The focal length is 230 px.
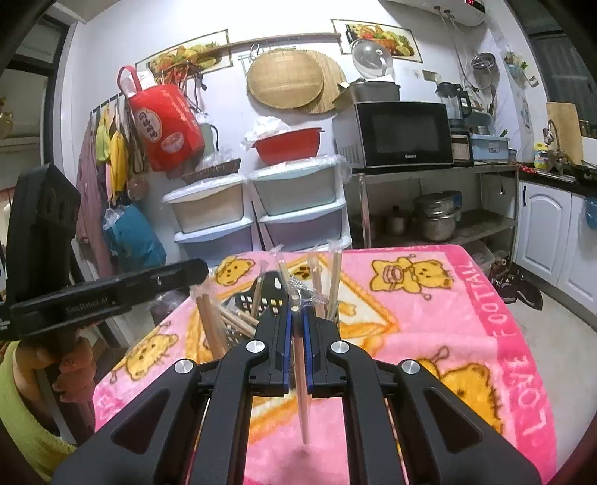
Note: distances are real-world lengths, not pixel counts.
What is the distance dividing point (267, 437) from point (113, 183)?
4.066 feet

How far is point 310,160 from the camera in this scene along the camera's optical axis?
75.8 cm

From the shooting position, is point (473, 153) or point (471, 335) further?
point (473, 153)

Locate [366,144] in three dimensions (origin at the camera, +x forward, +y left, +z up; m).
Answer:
(0.760, -0.258, 0.374)

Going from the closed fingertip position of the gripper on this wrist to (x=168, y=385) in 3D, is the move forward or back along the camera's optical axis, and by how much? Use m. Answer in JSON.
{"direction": "back", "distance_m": 0.075}

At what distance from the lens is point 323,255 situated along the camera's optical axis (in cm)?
71.8

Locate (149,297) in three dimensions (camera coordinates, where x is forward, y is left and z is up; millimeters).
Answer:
(118, 91, -32)

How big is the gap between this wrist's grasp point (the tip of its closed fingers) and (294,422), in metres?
0.225

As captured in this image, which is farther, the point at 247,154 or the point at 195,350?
the point at 247,154

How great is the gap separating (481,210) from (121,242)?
2.192m

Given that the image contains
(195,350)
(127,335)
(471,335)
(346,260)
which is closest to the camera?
(471,335)

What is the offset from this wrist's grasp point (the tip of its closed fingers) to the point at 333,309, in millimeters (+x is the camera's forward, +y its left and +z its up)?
(139, -44, -41)

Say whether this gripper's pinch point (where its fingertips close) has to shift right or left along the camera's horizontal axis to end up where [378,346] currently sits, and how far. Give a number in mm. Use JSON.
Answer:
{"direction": "right", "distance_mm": 134}

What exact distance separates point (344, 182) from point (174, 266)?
806 mm

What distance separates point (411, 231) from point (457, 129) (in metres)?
0.587

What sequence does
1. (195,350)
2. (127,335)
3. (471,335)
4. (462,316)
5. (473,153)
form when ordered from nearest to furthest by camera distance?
(471,335)
(462,316)
(195,350)
(473,153)
(127,335)

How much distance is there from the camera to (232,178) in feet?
2.585

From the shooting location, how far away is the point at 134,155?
939 mm

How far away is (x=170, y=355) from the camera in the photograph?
15.12 inches

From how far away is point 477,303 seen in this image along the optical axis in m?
0.349

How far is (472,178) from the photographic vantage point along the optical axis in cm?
123.1

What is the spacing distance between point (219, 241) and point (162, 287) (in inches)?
30.16

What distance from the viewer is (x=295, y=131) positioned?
0.742 meters

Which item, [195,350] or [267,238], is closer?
[195,350]

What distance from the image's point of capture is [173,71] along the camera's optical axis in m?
0.828

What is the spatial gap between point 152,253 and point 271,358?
1.199 m

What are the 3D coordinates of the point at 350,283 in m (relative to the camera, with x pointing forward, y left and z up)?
(0.543, -0.131, -0.092)
